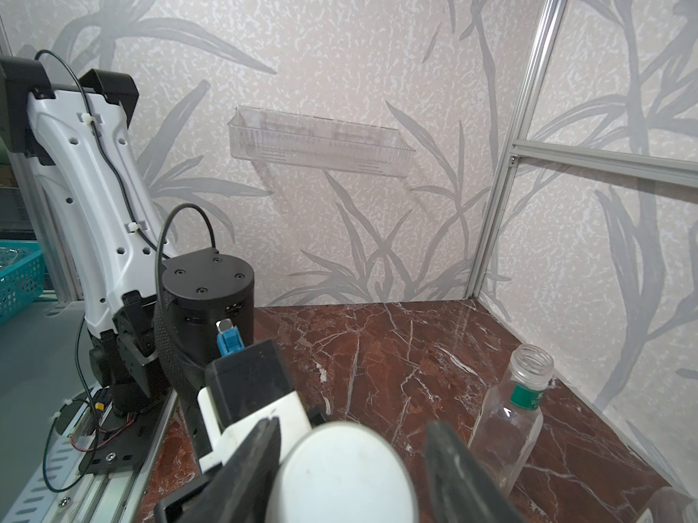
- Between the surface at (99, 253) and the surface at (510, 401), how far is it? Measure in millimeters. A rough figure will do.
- 440 mm
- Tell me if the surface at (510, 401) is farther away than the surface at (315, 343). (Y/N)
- N
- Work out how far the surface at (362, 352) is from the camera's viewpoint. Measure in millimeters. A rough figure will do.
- 603 mm
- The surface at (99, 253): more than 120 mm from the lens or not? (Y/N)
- Y
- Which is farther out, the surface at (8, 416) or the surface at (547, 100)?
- the surface at (547, 100)
